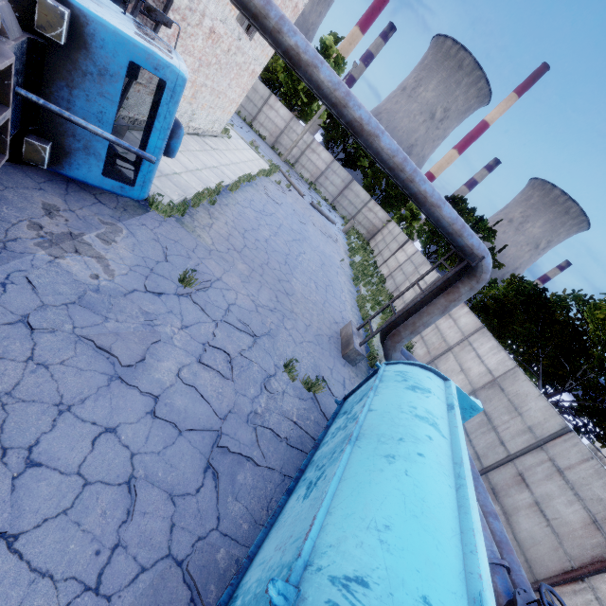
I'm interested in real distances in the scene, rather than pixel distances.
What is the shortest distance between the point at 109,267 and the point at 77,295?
1.02 m

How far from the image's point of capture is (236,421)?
5.32m

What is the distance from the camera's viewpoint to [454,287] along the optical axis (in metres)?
9.15

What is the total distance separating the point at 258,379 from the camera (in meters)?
6.50

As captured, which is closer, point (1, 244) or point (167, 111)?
point (1, 244)

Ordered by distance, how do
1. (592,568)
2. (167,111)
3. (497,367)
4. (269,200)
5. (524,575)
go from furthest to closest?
1. (269,200)
2. (497,367)
3. (592,568)
4. (524,575)
5. (167,111)

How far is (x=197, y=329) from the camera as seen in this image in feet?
20.4

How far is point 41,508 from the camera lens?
9.89 feet

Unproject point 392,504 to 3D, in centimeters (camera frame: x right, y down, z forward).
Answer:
(85, 192, 289)

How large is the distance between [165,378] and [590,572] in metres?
10.1

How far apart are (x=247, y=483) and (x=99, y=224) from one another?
575 centimetres

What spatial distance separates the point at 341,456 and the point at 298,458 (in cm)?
255

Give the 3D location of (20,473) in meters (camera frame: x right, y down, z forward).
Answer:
(-2.87, 1.73, 3.07)

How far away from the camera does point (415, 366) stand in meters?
6.39

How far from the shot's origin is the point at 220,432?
16.5 ft

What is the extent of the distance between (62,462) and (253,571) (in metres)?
2.38

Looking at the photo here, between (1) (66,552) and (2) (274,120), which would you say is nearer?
(1) (66,552)

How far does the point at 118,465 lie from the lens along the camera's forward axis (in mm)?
3715

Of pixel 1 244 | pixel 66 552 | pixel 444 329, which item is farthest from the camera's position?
pixel 444 329

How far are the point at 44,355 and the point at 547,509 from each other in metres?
11.7

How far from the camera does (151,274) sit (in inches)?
246

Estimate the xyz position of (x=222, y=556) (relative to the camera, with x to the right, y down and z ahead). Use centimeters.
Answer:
(-101, 321, 384)

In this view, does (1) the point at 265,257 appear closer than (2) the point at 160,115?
No
